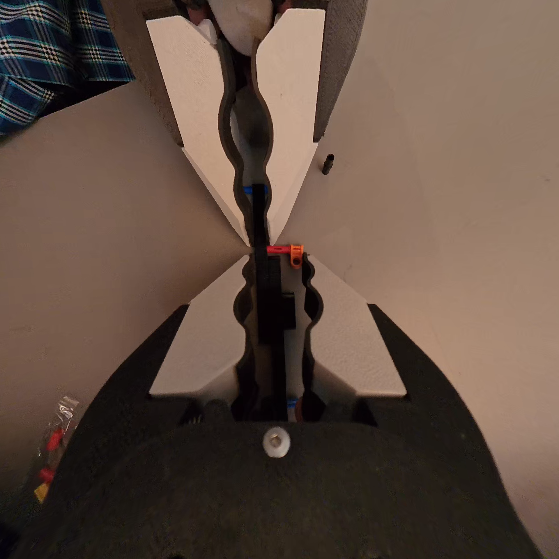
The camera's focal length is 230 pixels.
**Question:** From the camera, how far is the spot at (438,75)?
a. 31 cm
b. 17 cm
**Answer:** b

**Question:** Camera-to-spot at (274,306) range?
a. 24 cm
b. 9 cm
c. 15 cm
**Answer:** c

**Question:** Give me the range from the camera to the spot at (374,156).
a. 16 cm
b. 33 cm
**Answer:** a

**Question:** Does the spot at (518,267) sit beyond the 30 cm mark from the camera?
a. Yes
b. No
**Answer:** b

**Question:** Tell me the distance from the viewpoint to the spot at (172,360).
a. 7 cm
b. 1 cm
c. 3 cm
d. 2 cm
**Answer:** a

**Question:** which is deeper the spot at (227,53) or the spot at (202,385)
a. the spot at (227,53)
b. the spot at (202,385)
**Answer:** a

